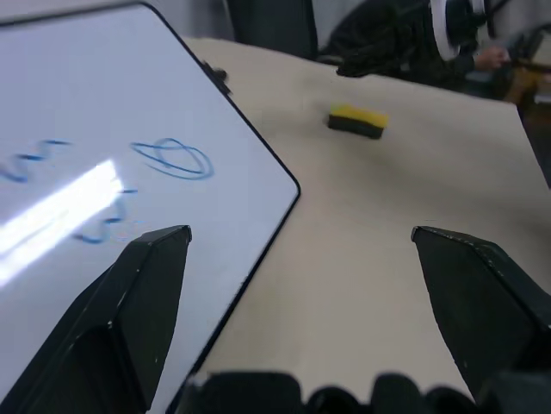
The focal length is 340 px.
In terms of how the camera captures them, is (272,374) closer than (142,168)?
Yes

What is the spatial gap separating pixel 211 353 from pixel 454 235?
171 mm

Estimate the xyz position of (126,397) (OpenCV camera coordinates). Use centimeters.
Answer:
(-2.9, 3.7, 6.6)

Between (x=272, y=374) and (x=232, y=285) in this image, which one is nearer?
(x=272, y=374)

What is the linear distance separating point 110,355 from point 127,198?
0.159m

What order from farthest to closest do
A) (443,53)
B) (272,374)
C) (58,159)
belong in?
(443,53) > (58,159) > (272,374)

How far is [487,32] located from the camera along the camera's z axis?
1.014 feet

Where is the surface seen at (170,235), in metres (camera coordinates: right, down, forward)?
(-0.027, 0.007, 0.087)

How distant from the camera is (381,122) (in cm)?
44.9

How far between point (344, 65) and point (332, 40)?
0.031 meters

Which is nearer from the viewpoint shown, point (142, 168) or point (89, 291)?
point (89, 291)

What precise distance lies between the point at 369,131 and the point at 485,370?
41.2 cm

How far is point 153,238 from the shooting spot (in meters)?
0.082

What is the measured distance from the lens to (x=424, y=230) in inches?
3.92

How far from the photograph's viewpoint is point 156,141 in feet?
0.782

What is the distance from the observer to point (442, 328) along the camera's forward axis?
0.087 m

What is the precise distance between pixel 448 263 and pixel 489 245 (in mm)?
11

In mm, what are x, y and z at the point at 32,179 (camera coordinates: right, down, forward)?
(-123, -15, 170)

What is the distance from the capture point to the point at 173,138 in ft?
0.822

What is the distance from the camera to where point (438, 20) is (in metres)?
0.312

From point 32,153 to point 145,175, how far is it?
0.064 m

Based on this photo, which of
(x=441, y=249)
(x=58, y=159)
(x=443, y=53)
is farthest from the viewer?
(x=443, y=53)

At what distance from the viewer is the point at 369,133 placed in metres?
0.450
